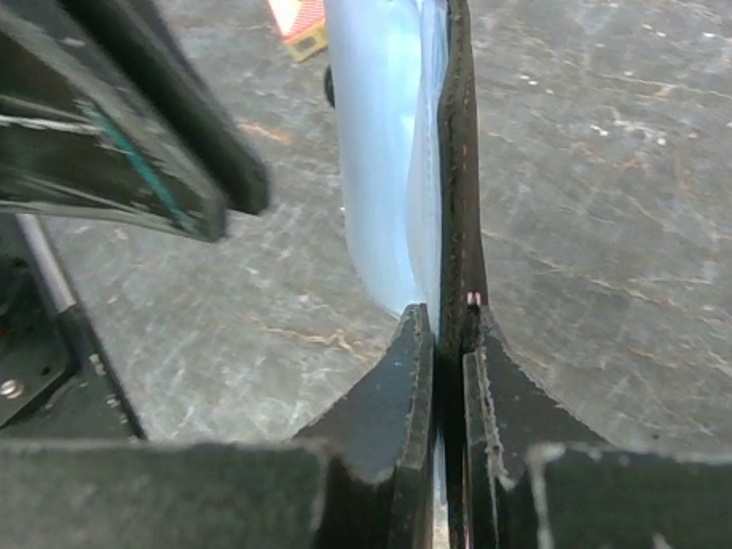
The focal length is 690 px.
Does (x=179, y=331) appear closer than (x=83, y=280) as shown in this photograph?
Yes

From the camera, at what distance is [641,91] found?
0.355m

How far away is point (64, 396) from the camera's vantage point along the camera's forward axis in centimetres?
42.8

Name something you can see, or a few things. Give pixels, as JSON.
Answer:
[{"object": "card holder", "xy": [460, 128]}]

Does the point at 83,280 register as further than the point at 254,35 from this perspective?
No

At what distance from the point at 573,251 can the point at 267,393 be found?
0.563 feet

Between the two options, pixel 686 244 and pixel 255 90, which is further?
pixel 255 90

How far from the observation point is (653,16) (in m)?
0.376

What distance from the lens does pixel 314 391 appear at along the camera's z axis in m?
0.355

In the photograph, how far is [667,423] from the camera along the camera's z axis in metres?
0.271

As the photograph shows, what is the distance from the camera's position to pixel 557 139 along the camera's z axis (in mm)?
364

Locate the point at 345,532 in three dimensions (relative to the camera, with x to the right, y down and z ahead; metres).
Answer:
(-0.001, 0.014, 0.039)

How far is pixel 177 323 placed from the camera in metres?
0.419

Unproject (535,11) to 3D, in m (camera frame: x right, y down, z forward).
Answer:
(0.107, -0.166, 0.419)

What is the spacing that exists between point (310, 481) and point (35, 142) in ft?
0.561

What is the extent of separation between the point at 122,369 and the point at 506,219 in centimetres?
23.7

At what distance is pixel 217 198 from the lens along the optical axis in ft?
0.551

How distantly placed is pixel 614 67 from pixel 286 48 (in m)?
0.231
